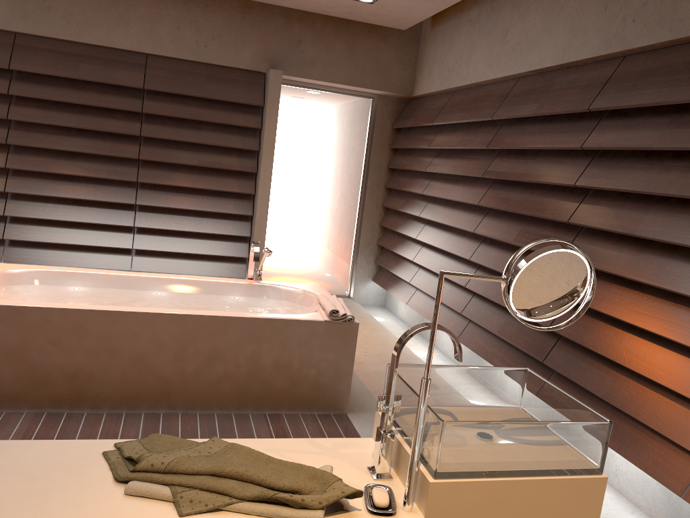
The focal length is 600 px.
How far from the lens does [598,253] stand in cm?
289

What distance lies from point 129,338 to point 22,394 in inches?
20.8

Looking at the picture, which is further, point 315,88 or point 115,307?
point 315,88

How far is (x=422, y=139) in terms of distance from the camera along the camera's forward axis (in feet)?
16.7

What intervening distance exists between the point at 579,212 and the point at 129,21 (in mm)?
3803

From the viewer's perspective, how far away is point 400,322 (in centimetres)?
557

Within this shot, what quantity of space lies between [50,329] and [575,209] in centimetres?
262

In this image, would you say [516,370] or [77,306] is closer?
[516,370]

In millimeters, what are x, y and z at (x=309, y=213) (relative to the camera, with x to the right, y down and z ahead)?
(-341, -439, 5762)

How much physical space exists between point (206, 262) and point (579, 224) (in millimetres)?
3329

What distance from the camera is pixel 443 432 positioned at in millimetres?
1189

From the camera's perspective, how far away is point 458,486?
121 cm

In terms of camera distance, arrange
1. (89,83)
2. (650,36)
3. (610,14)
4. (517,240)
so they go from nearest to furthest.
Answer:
1. (650,36)
2. (610,14)
3. (517,240)
4. (89,83)

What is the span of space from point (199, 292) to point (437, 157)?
2278 mm

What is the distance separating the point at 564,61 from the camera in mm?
3337

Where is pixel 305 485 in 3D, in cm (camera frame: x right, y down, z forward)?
(-8, 46, 120)

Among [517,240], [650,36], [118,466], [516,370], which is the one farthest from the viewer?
[517,240]

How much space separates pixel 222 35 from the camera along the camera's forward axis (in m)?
5.00

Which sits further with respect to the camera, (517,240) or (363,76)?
(363,76)

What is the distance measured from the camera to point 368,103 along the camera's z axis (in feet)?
18.8

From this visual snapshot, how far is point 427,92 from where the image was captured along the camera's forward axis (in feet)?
17.0

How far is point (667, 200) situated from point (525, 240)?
0.96m

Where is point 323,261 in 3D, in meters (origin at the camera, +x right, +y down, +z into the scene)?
(-0.21, 0.02, 5.88)
